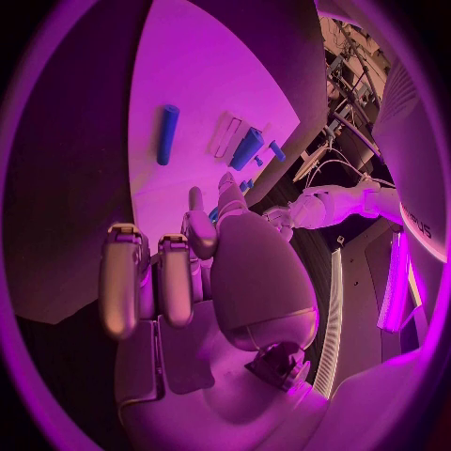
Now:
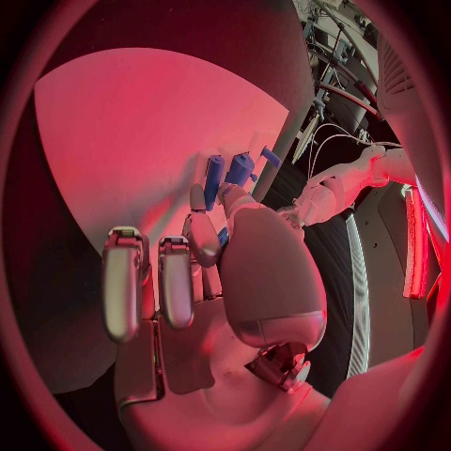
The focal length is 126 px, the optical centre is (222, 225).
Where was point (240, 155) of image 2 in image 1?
[255, 129]
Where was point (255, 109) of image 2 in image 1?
[273, 103]
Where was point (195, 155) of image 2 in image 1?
[223, 112]
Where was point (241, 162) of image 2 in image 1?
[256, 135]
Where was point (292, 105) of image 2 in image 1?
[304, 119]
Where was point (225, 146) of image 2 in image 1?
[245, 116]
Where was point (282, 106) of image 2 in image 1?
[295, 114]
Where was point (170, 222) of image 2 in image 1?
[187, 158]
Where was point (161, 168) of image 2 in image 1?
[200, 104]
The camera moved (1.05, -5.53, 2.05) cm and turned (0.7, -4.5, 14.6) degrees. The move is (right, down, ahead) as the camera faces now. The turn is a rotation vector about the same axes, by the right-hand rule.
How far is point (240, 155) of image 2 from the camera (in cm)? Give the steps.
In image 1: (255, 129)
Lens distortion: too large to triangulate
Depth ≈ 14.3 cm
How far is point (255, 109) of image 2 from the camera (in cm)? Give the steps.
In image 1: (273, 103)
Lens distortion: too large to triangulate
Depth ≈ 14.1 cm
